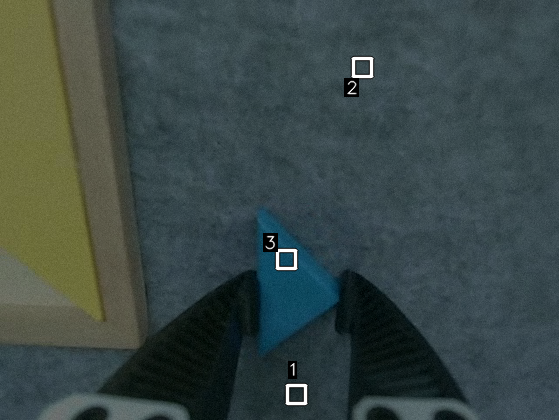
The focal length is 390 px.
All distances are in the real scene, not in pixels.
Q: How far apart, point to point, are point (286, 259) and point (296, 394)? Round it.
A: 2 inches
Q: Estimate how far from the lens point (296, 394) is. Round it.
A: 5 inches
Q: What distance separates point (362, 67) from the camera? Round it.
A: 4 inches
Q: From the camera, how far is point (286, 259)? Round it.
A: 4 inches
